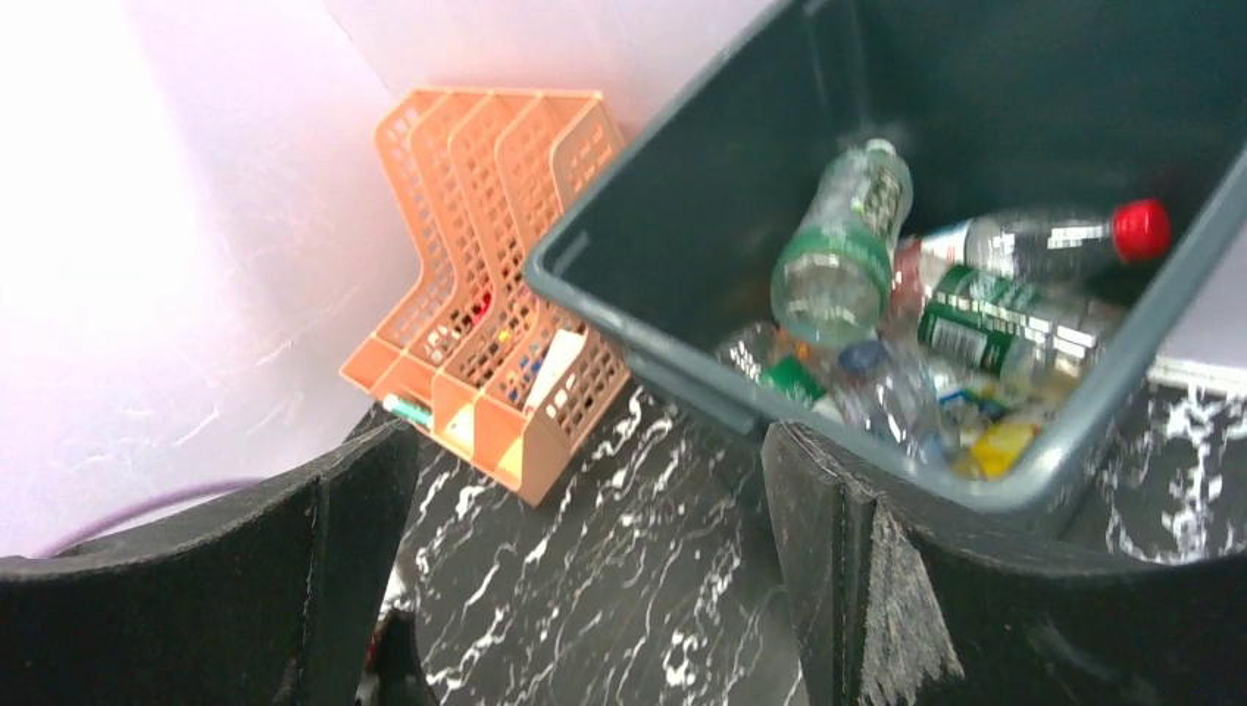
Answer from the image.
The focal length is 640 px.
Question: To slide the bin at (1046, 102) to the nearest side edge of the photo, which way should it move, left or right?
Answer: Right.

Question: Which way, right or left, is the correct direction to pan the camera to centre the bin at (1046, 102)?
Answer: Right.

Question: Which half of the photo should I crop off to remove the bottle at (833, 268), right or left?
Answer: Right.

